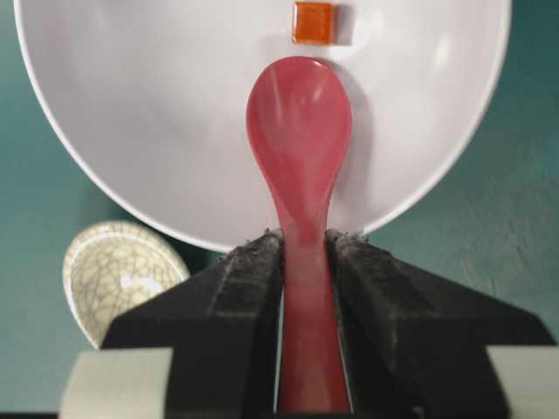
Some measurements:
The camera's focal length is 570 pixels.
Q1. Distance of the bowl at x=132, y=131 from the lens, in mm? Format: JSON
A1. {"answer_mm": 209}

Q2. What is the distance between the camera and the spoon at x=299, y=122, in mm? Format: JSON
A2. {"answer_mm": 190}

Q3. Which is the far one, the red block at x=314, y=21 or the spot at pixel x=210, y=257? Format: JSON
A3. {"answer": "spot at pixel x=210, y=257"}

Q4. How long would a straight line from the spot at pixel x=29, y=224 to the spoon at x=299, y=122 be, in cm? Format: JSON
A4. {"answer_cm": 16.6}

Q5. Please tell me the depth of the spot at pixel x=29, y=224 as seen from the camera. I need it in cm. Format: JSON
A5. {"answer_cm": 28.5}

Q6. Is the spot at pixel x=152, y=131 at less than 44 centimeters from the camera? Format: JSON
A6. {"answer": true}

